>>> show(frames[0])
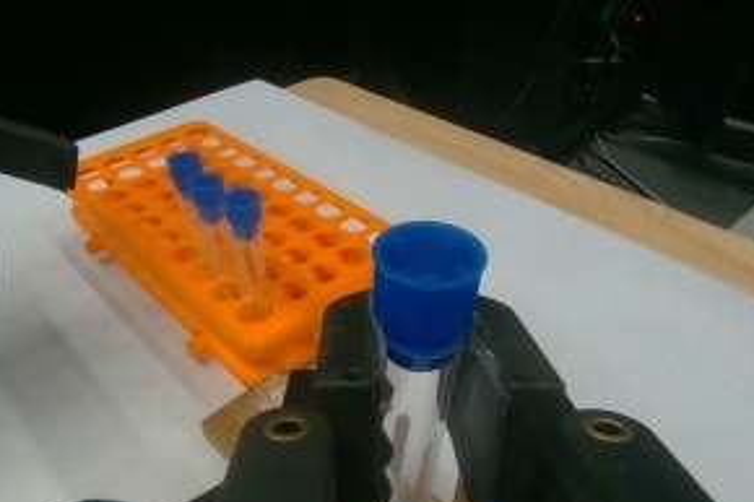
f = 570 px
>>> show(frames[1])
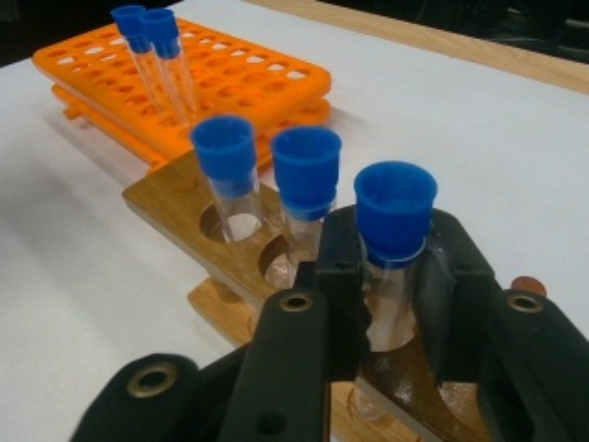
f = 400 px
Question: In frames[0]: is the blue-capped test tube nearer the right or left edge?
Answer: left

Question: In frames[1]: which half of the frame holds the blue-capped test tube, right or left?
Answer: left

